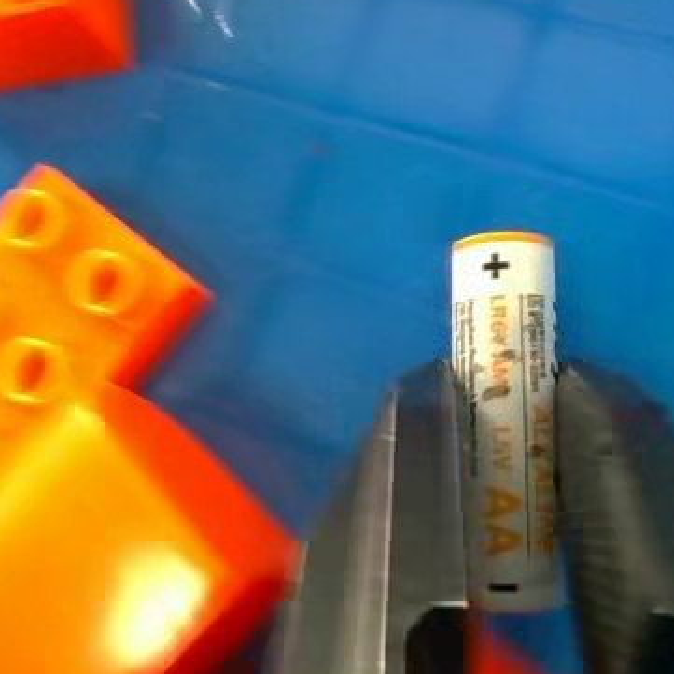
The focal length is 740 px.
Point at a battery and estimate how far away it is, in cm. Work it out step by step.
Position in the image: (503, 415)
Opposite edges: (502, 232), (506, 611)
Span in pixels = sqrt((506 - 502)^2 + (611 - 232)^2) = 379 px
Real span ≈ 4.7 cm
Depth = focal length * real span / span in pixels = 740 * 4.7 / 379 = 9.2 cm
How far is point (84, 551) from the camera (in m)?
0.085
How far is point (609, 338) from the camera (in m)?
0.111
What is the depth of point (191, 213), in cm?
12.0
